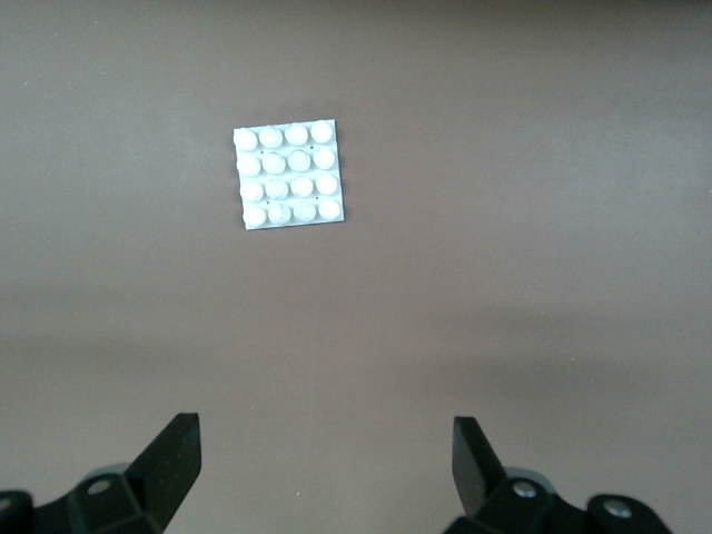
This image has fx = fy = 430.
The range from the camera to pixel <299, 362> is 22.9 inches.
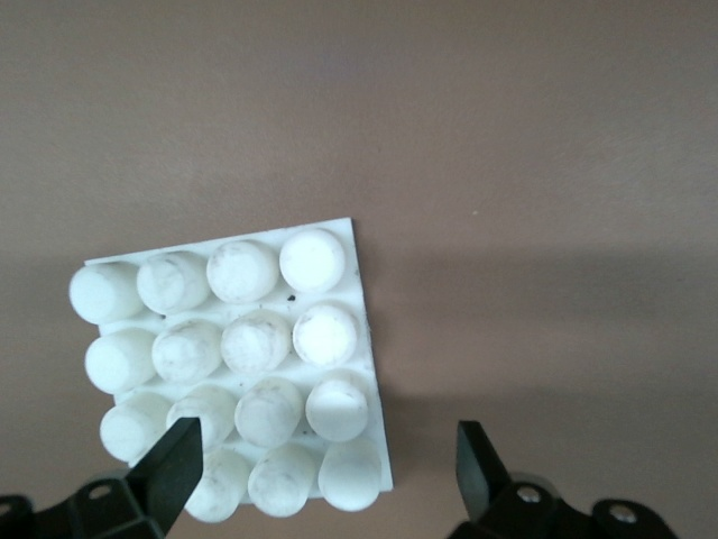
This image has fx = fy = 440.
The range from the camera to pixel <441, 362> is 7.7 inches.
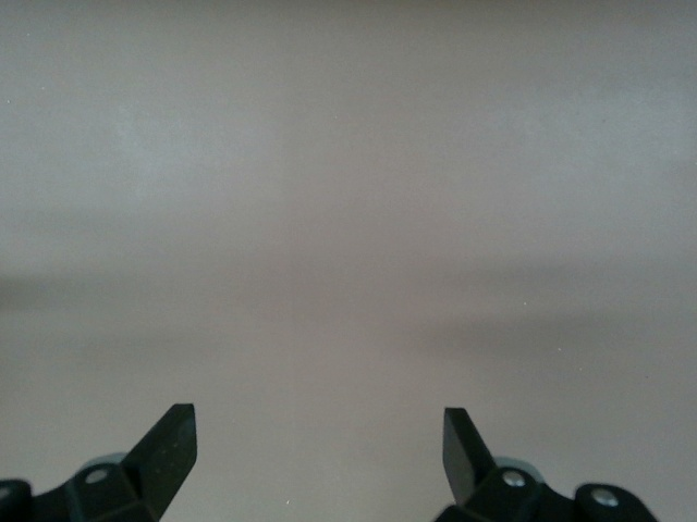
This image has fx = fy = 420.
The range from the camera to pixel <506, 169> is 20.0 inches.
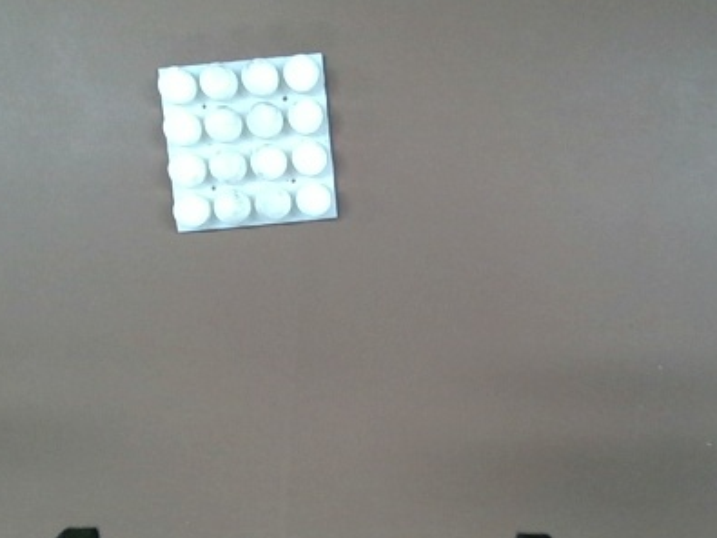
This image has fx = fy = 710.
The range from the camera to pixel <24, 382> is 22.7 inches.
